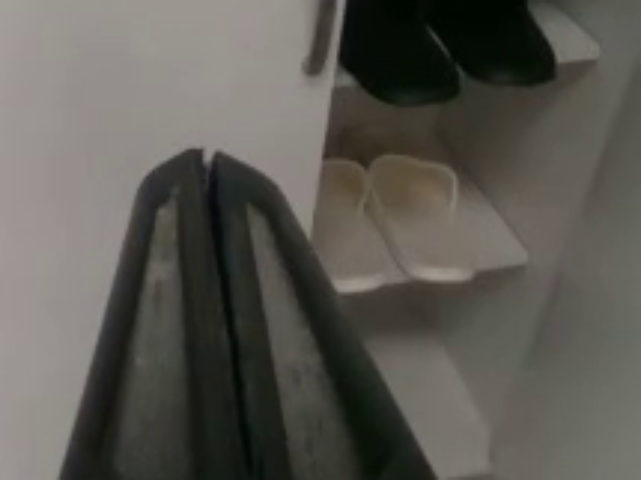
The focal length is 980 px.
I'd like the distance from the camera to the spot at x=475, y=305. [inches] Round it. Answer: 36 in
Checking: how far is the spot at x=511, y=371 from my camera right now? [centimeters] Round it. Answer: 88 cm
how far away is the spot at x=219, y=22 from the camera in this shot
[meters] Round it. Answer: 0.50 m
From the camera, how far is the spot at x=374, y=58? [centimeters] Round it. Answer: 64 cm
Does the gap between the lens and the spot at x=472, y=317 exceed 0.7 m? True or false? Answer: True
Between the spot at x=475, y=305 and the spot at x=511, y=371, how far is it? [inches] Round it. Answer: 3 in
